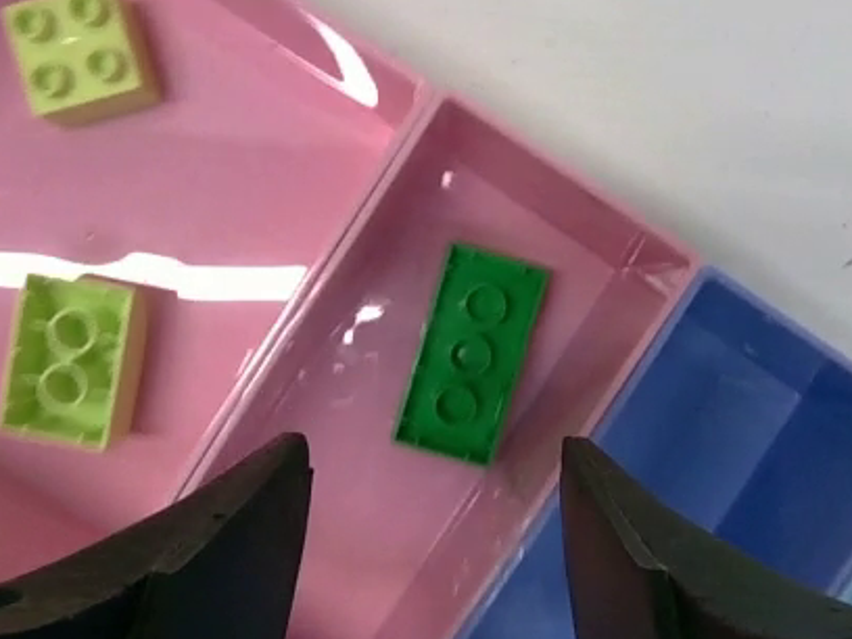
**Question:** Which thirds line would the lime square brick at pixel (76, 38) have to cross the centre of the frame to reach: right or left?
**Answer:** right

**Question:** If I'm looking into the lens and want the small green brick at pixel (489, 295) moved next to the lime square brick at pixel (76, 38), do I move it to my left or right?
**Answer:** right

